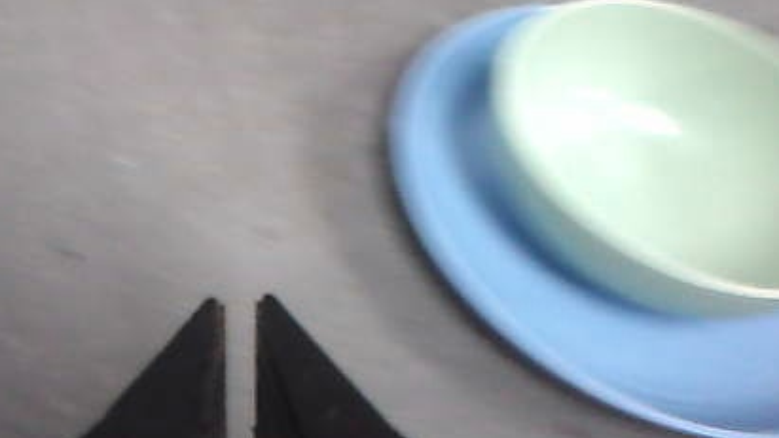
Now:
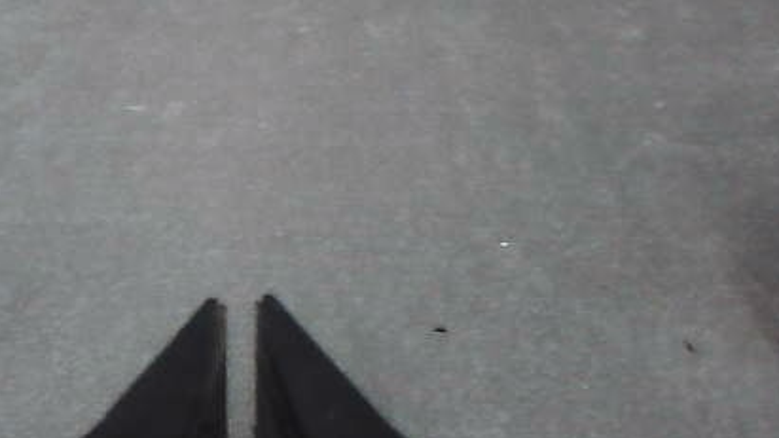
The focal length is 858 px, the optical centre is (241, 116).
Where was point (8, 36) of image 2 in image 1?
out of view
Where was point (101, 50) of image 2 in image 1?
out of view
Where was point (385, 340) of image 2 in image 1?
[23, 278]
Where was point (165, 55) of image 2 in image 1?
out of view
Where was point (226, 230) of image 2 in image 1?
out of view
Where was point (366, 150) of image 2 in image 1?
[3, 85]
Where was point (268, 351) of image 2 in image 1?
on the gripper
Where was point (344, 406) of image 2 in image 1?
on the gripper
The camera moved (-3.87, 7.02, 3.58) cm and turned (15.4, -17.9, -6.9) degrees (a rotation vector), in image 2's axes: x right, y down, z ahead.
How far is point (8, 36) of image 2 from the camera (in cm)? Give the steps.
Match in image 1: out of view, so can't triangulate
Depth by eye ~ 43.2 cm
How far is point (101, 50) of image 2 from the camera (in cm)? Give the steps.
Match in image 1: out of view, so can't triangulate
Depth by eye ~ 41.9 cm
